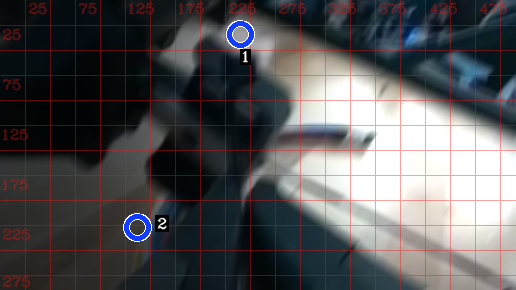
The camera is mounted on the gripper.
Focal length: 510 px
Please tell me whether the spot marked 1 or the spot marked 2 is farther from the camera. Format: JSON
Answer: {"estimate": "spot marked 1"}
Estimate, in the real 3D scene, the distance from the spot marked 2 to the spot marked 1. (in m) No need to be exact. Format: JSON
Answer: {"estimate_m": 0.39}
